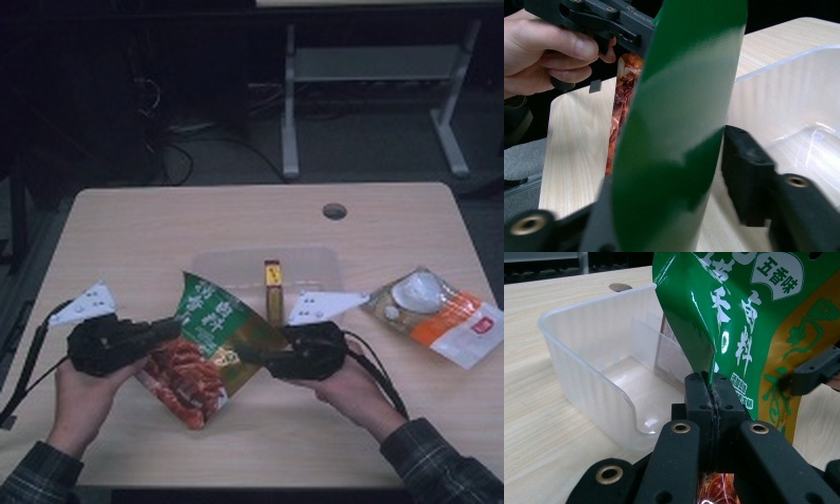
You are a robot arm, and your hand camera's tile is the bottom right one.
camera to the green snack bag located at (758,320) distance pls About 0.15m.
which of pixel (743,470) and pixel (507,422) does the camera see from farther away Pixel (507,422).
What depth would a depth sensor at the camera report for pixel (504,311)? About 0.36m.
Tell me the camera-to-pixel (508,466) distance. About 0.20m.
